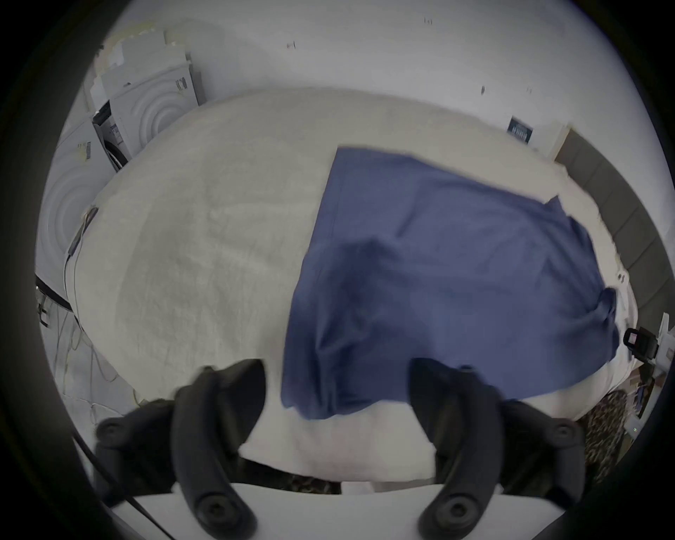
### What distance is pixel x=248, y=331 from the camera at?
about 5.9 inches

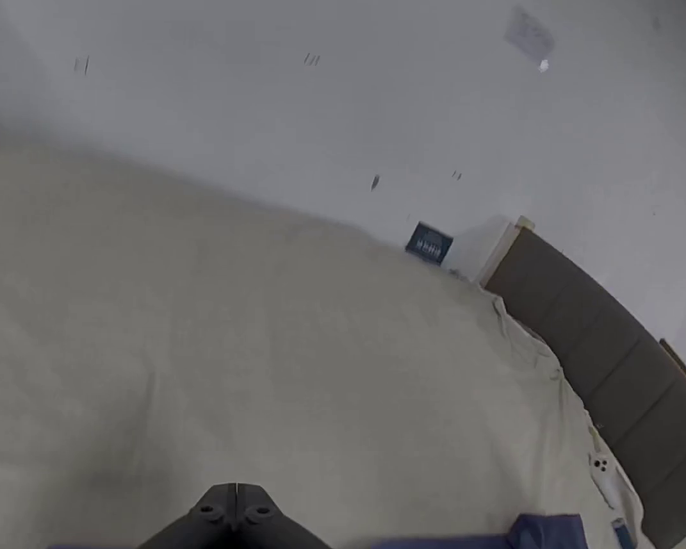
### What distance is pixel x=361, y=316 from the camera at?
about 26.1 inches

